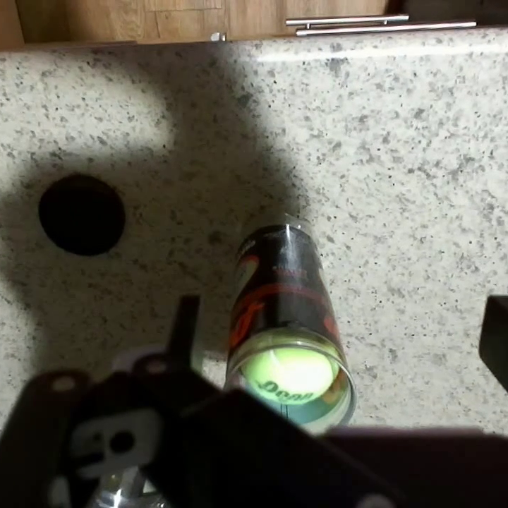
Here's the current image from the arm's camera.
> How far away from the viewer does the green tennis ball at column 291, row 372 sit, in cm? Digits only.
30.6
